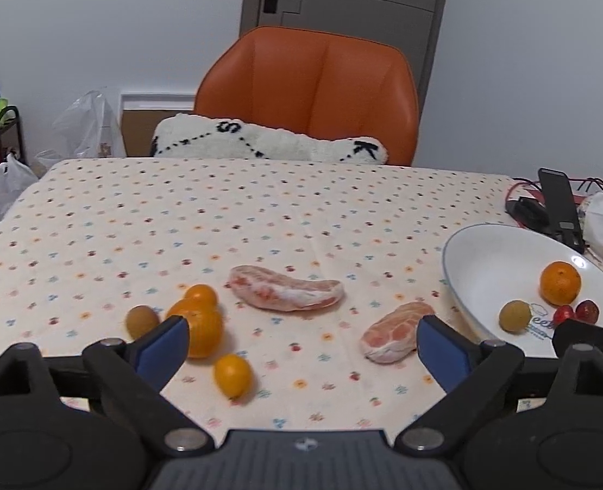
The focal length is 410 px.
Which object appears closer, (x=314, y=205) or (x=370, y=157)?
(x=314, y=205)

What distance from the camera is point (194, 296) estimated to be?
27.8cm

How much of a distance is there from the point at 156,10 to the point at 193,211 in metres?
1.41

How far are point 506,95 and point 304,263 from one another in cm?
126.2

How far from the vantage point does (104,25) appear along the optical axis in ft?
4.43

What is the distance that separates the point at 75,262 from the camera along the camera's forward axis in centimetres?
31.5

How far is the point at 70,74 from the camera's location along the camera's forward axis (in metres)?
1.43

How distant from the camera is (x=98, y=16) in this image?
4.331 feet

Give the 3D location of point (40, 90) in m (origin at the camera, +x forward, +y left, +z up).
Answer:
(1.429, 1.167, 0.668)

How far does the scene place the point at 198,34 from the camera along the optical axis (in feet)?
4.82

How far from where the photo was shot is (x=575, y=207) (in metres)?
0.46

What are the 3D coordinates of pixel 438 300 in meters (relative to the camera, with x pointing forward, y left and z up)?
(0.336, -0.119, -0.049)

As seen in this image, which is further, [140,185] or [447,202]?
[447,202]

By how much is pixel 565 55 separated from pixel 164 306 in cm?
127.3

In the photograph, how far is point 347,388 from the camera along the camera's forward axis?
0.25 meters

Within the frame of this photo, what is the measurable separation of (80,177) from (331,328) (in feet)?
1.19

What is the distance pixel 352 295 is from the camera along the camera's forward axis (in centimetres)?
33.2

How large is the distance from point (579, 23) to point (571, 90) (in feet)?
0.71

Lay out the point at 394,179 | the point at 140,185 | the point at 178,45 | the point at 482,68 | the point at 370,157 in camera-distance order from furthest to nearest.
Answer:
the point at 178,45
the point at 482,68
the point at 370,157
the point at 394,179
the point at 140,185

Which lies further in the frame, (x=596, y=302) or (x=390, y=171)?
(x=390, y=171)

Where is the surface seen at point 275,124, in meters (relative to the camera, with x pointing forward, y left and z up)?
(0.866, 0.058, 0.267)

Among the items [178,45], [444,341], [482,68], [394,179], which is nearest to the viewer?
[444,341]

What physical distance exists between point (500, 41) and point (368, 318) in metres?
1.39
